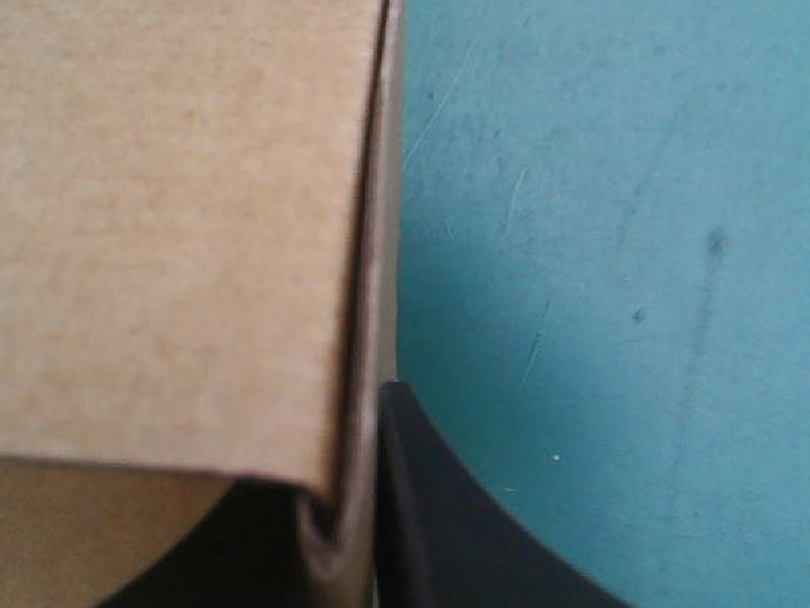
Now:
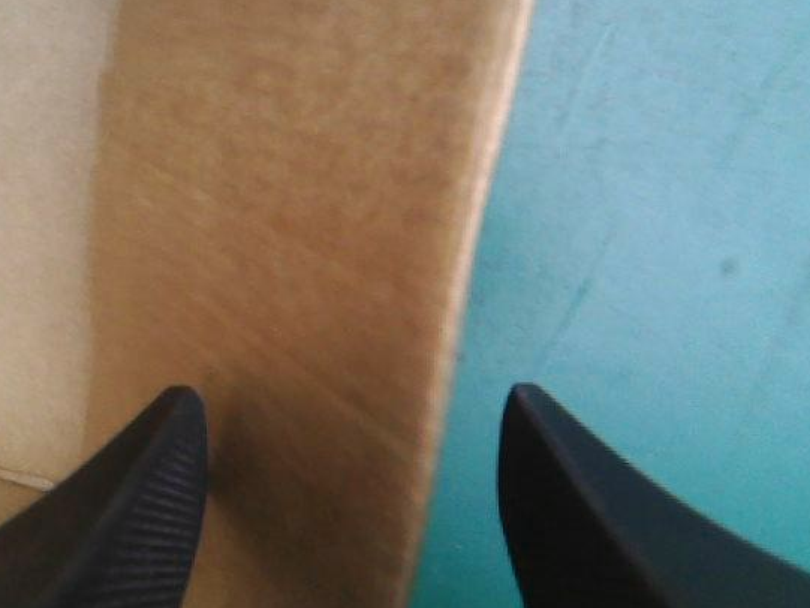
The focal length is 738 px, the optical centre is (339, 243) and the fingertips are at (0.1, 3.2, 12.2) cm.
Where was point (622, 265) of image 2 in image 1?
[560, 321]
